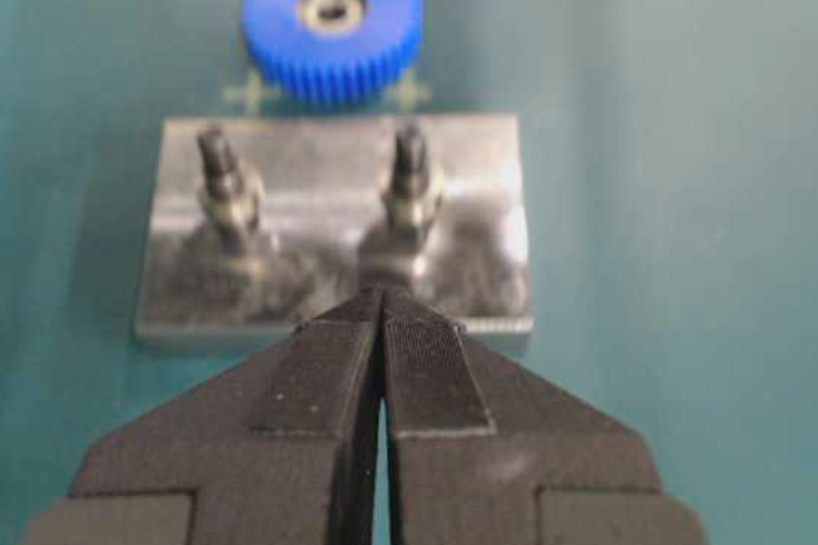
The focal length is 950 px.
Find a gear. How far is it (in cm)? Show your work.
Pixel: (333, 14)
Endpoints: (242, 25), (422, 25)
Size in pixels = 422 − 242 = 180 px
Physical size ≈ 7.2 cm
Depth = focal length × physical size / size in pixels = 950 × 7.2 / 180 = 38.0 cm
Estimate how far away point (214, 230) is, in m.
0.330
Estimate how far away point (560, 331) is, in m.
0.328
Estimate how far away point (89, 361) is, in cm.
32.8
